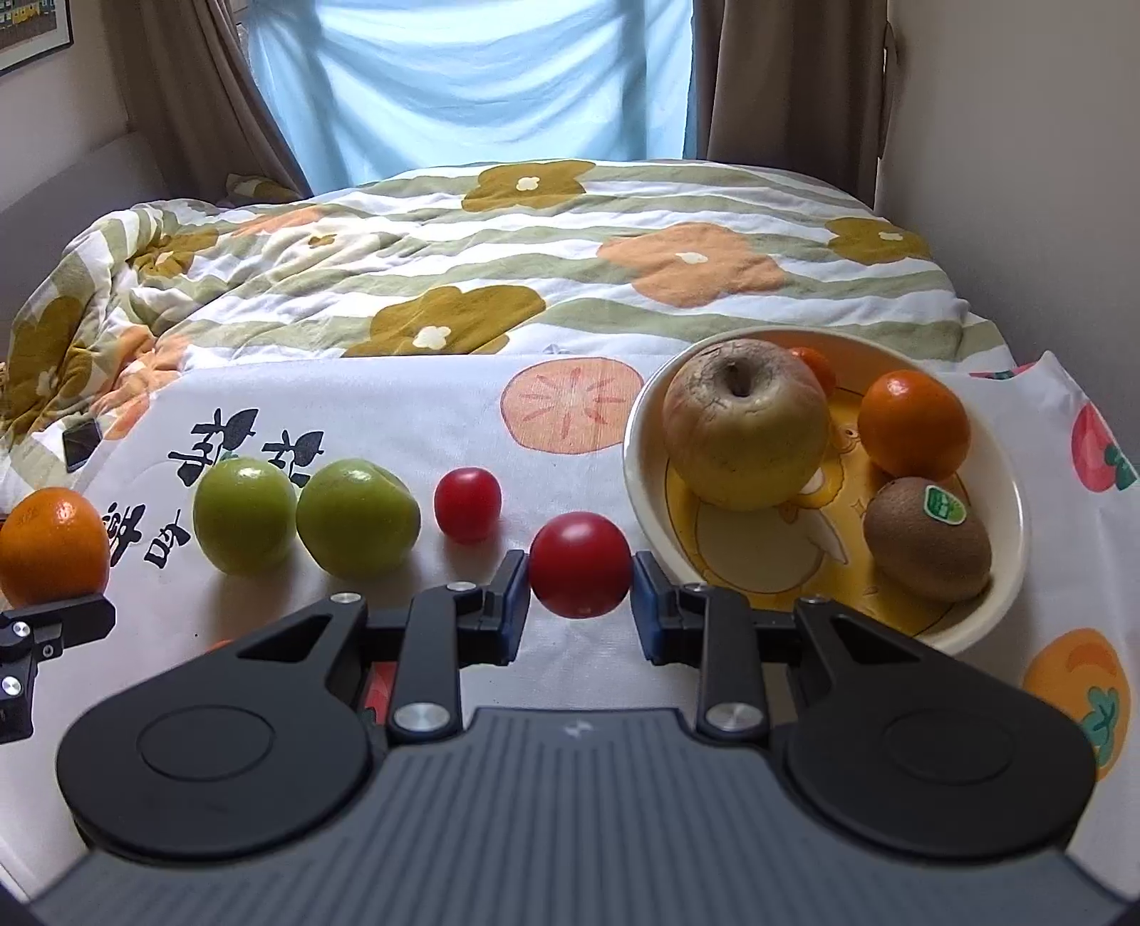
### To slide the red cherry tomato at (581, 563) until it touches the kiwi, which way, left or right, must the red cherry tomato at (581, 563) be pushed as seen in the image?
Right

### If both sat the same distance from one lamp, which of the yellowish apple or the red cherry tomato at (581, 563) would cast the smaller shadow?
The red cherry tomato

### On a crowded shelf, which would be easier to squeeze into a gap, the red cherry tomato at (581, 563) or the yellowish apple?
The red cherry tomato

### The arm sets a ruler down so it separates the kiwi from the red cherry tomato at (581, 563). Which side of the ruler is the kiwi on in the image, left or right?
Right

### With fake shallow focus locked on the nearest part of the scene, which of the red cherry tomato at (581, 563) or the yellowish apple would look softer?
The yellowish apple

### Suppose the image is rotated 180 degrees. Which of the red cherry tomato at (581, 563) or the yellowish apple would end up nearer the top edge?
The red cherry tomato

